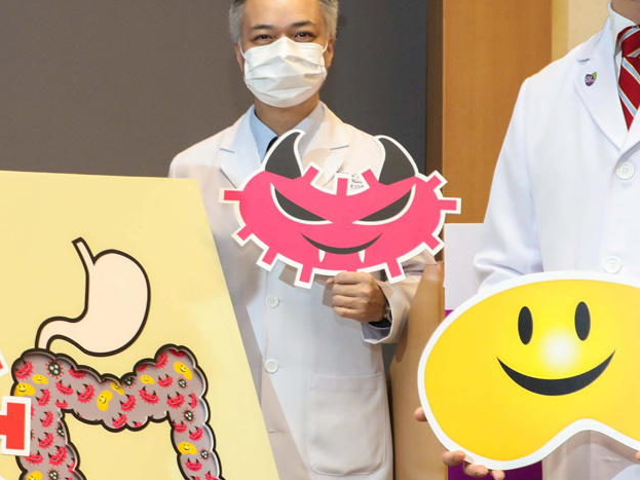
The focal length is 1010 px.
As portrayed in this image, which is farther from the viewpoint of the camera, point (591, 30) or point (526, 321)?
point (591, 30)

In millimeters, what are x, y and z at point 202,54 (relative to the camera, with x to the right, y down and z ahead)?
(-421, -665, 3591)

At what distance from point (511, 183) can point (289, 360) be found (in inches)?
28.6

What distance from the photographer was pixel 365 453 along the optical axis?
2.38m

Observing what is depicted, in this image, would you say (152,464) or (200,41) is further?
(200,41)

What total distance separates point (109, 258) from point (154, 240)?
0.11 m

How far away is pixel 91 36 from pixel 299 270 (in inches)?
63.4

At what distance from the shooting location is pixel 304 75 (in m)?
2.44

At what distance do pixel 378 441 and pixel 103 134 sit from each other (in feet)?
5.28

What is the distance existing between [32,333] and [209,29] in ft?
6.56

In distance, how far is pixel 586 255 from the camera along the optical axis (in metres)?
1.75

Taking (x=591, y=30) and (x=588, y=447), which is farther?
(x=591, y=30)

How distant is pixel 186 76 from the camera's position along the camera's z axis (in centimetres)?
357

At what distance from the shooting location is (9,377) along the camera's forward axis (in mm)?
1783

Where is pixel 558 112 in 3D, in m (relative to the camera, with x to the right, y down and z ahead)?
(0.43, -0.23, 1.85)

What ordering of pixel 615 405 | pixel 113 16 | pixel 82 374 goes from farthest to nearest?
1. pixel 113 16
2. pixel 82 374
3. pixel 615 405

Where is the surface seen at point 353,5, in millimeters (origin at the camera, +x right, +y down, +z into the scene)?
(126, -877, 3766)

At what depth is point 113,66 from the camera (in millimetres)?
3455

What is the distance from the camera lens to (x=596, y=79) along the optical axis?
1.82 m

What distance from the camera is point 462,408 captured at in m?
1.63

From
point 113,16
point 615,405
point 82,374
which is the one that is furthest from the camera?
point 113,16

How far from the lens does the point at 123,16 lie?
3.45m

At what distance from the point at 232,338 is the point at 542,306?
26.3 inches
